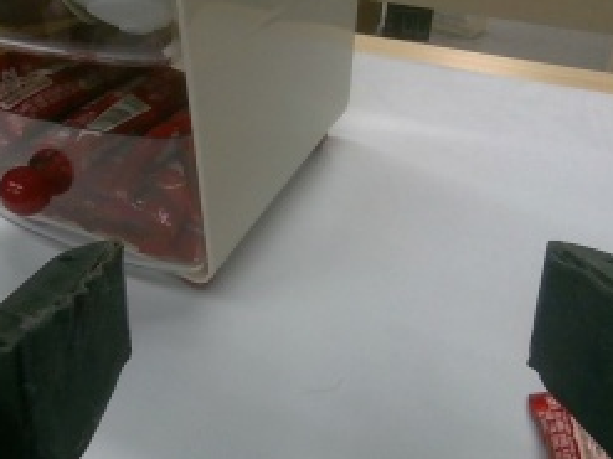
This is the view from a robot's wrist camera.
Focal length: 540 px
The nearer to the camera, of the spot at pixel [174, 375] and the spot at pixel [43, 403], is the spot at pixel [43, 403].
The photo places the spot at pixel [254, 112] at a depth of 7.8 inches.
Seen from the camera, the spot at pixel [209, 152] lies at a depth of 6.9 inches.
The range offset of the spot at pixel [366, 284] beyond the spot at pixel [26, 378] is 6.7 inches.
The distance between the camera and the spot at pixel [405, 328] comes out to 8.4 inches.
